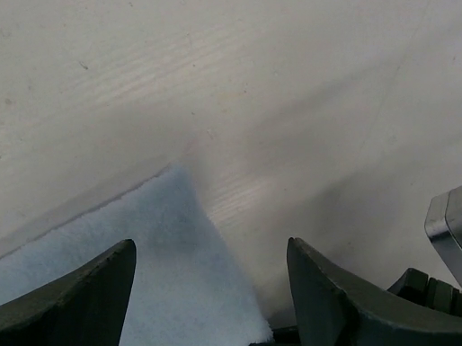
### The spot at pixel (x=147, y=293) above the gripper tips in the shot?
No.

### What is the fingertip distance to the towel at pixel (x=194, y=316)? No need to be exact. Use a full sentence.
The straight-line distance between the gripper tips and the towel is 11 cm.

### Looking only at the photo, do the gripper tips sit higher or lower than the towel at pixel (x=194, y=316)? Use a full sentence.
The gripper tips are higher in the photo.

